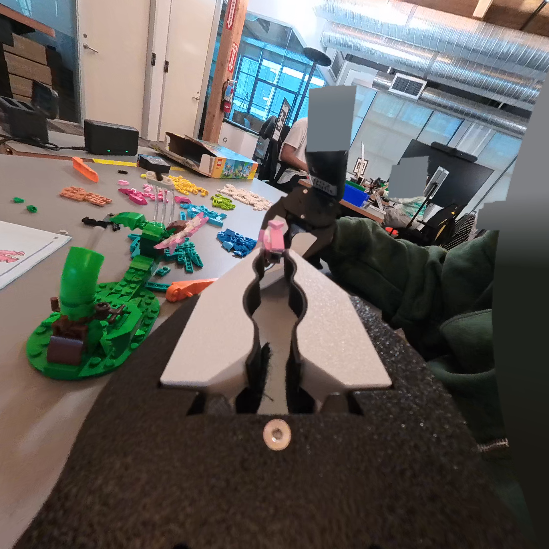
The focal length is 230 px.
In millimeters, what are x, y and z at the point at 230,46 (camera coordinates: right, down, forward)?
(-563, -2924, 2953)

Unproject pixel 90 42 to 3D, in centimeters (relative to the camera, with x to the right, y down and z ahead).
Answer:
(-227.5, -286.8, 284.3)

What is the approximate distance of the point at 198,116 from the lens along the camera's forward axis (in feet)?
15.342

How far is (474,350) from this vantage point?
22.0 centimetres

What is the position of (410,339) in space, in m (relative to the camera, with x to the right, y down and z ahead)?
(0.212, 0.102, 0.359)

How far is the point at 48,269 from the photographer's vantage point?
198 mm

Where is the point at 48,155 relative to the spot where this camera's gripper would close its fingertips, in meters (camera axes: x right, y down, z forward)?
(-0.381, -0.186, 0.237)

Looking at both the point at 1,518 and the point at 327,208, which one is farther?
the point at 327,208

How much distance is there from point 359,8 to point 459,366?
5.450 metres

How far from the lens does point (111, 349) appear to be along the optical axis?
0.155 m

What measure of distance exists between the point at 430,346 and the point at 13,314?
1.439 ft

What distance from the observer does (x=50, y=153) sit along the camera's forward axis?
396 millimetres

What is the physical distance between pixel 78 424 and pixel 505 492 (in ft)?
0.894

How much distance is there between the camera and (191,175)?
2.027ft

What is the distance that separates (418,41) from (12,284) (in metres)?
5.492

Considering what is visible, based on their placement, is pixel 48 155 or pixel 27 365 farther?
pixel 48 155

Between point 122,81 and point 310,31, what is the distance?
339.2 cm

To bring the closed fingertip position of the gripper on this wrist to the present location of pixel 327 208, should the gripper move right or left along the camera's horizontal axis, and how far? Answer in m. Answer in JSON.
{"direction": "right", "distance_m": 0.069}

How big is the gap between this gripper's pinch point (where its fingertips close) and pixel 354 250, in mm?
260

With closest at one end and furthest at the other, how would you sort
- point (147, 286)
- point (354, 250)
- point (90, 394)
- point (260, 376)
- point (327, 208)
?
1. point (90, 394)
2. point (260, 376)
3. point (147, 286)
4. point (327, 208)
5. point (354, 250)

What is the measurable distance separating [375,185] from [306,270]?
3.664 m

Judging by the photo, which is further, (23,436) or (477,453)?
(23,436)

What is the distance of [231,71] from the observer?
313.8cm

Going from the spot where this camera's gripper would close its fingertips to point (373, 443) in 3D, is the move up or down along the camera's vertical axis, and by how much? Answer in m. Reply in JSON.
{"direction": "down", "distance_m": 0.051}

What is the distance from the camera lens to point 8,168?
307mm

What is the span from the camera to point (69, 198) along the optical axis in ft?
0.987

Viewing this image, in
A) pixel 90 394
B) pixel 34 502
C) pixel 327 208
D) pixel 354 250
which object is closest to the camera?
pixel 34 502
